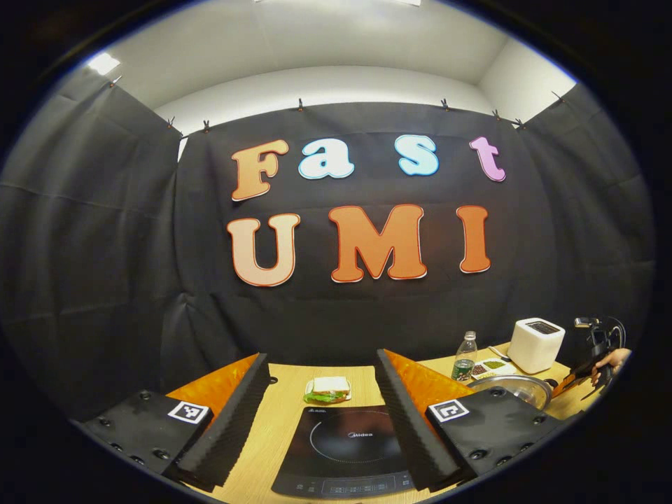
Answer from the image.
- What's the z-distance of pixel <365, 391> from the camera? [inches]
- 22.2 in
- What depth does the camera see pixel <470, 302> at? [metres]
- 0.726 m
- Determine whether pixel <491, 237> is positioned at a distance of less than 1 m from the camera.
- Yes
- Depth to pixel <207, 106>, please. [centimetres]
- 134.6 cm
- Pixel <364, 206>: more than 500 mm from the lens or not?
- Yes
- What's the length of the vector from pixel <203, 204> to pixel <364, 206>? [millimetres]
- 709 mm
